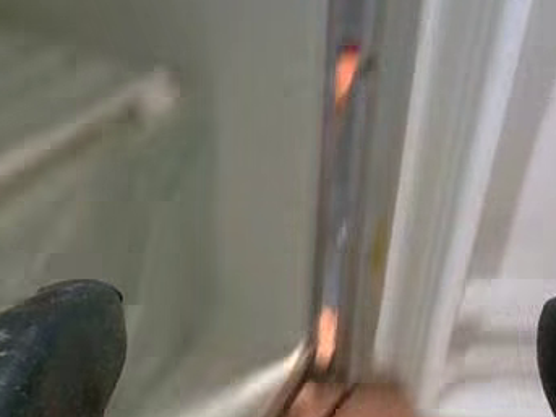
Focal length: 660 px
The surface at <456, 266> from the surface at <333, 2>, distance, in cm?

About 16.0cm.

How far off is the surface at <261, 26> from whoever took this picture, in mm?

About 393mm.

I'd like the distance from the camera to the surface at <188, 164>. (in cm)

About 46.1cm.

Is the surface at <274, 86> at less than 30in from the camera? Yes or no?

Yes.

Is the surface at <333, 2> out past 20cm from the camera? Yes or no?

Yes.

